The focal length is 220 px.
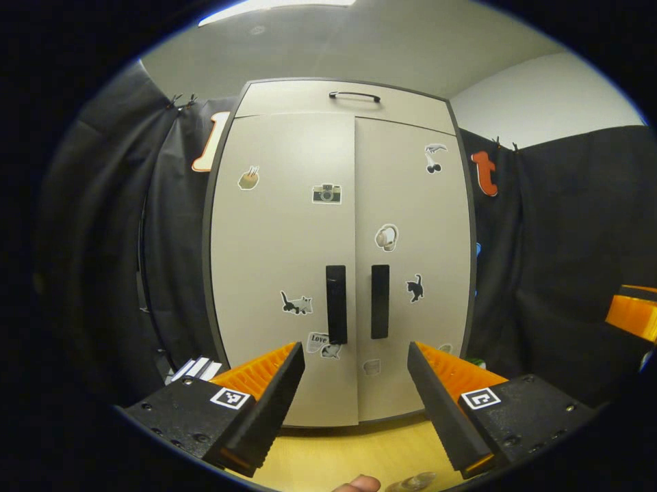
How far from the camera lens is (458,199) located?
0.378 meters

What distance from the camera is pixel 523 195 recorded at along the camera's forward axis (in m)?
0.855

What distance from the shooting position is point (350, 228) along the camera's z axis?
1.140 feet

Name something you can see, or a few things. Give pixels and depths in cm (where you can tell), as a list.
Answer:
- wooden desk (345, 458)
- thin bar handle (355, 96): 39.5 cm
- cabinet (341, 260): 34.5 cm

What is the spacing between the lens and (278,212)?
34.3 centimetres

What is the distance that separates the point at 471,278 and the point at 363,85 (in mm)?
578

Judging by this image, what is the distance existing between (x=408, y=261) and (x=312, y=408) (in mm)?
401

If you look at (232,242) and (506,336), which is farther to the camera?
(506,336)

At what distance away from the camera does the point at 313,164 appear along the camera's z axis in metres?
0.347

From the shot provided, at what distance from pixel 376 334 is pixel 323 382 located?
15.7 cm

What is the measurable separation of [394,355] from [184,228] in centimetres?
78.8

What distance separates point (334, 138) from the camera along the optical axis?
0.350 m

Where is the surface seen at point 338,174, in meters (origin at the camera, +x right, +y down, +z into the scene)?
(0.014, -0.136, 0.349)

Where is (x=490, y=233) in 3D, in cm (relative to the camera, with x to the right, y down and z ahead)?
(81.1, -7.8, 88.5)

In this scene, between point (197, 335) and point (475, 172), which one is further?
point (475, 172)

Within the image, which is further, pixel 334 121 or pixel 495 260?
pixel 495 260

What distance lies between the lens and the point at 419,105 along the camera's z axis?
0.408 meters

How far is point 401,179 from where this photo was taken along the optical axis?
1.204 ft
